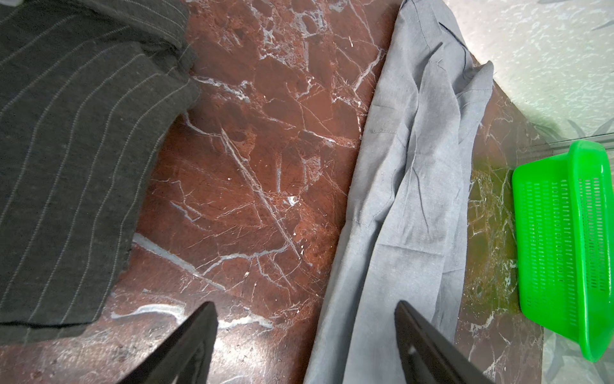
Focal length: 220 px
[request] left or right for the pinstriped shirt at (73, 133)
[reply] Left, I think.
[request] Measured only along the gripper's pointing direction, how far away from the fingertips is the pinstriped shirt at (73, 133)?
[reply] The pinstriped shirt at (73, 133): 4.6 cm.
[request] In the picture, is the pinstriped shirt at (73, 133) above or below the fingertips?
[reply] The pinstriped shirt at (73, 133) appears above the fingertips in the picture.
